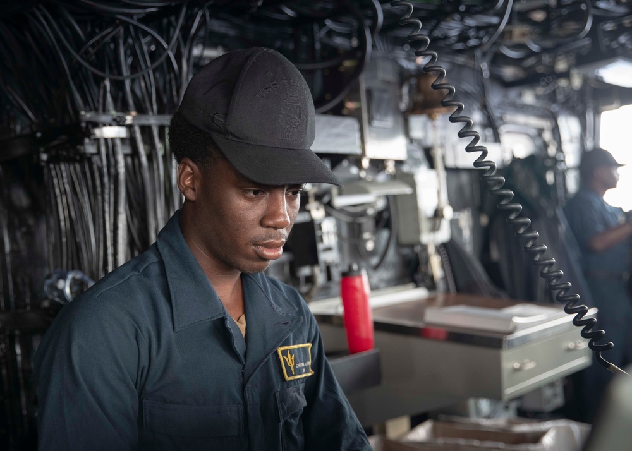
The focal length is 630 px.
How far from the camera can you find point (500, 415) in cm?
368

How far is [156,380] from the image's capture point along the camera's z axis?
121 cm

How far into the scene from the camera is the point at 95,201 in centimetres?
217

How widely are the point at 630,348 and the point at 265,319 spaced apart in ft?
10.8

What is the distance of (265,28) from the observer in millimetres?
2865

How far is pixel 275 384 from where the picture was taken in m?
1.38

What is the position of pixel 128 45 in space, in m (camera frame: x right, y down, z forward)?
(-0.67, -0.64, 2.26)

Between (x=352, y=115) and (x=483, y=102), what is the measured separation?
1354mm

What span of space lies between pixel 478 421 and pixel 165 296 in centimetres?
187

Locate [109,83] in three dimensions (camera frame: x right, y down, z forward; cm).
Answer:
(-71, -49, 218)

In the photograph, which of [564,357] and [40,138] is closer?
[40,138]

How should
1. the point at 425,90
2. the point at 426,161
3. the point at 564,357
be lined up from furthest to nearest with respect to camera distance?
the point at 426,161 → the point at 425,90 → the point at 564,357

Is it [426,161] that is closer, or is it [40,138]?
[40,138]

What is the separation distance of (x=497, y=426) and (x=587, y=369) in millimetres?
1661

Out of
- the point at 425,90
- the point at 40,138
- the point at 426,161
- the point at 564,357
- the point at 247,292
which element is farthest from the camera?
the point at 426,161

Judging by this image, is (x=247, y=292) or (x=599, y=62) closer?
(x=247, y=292)

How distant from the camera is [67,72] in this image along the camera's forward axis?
2031mm

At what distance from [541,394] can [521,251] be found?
0.87 m

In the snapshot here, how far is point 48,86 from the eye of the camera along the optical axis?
2.15 meters

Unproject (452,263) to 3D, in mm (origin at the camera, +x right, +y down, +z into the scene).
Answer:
(771, 216, 3580)

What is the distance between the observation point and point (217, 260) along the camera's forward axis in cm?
139

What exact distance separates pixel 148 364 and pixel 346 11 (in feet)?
5.94

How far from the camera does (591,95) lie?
199 inches
